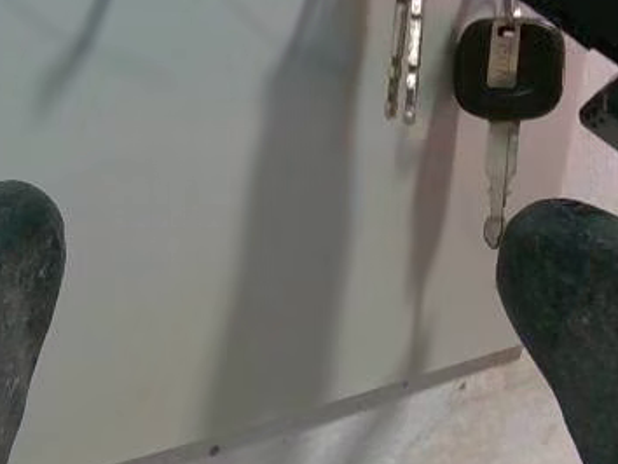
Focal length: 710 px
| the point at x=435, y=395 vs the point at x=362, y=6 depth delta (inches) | 3 |
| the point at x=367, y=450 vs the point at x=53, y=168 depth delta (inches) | 4 |
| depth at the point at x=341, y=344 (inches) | 10 |
